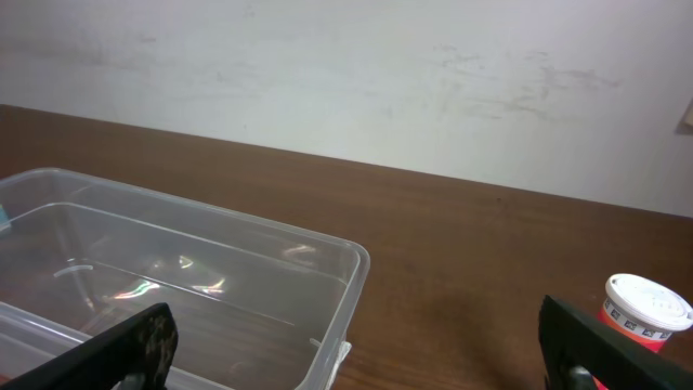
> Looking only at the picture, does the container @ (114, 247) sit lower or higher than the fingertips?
In the picture, the container @ (114, 247) appears higher than the fingertips.
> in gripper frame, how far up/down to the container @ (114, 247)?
Move 11.2 cm down.
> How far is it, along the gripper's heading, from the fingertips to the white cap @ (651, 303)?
About 9.0 cm.
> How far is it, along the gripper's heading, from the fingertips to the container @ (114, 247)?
About 20.5 cm.
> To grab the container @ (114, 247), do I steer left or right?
Left.
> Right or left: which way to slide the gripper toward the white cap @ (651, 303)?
From what I can see, right.
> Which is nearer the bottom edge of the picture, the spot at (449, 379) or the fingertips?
The spot at (449, 379) is nearer the bottom of the picture than the fingertips.
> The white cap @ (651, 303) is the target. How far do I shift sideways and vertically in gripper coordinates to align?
Move 18.2 cm right and 7.4 cm down.
